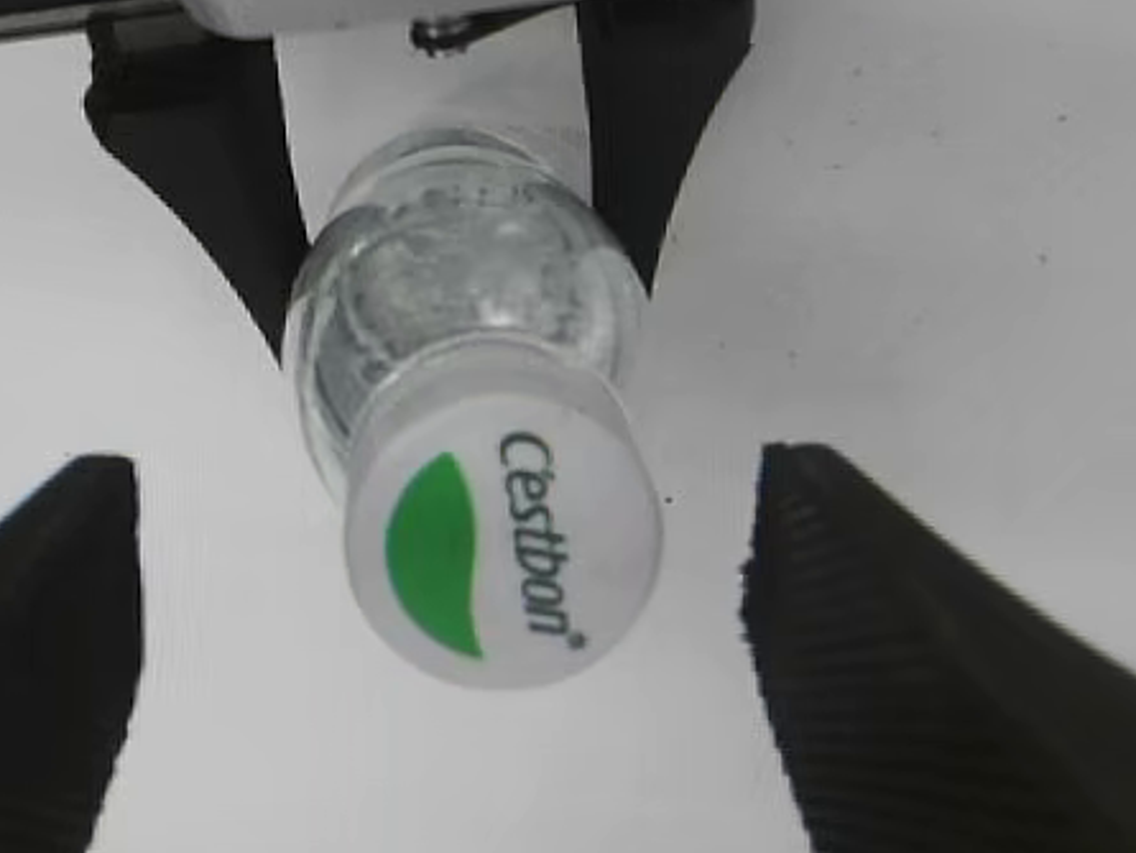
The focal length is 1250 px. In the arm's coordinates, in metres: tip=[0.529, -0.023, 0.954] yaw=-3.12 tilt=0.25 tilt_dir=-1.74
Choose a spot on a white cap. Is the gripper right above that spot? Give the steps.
White cap: at (504, 540)
Going straight down, the gripper lands at: (453, 543)
Gap right in the image ~ 0.005 m
Gap up in the image ~ 0.000 m
Image right, in the arm's axes = (cos(yaw), sin(yaw)) = (cos(-3.12), sin(-3.12)) = (-1.000, -0.022)
Image up, in the arm's axes = (-sin(yaw), cos(yaw)) = (0.022, -1.000)
Move = gap right * image right + gap up * image up = 0.005 * (-1.000, -0.022) + 0.000 * (0.022, -1.000) = (-0.005, 0.000) m
Target = tip + move = (0.529, -0.023) + (-0.005, 0.000) = (0.524, -0.023) m
Distance to move = sqrt((-0.005)**2 + 0.000**2) = 0.005 m
Lined up (within 0.02 m)? 0.005 < 0.02, so yes
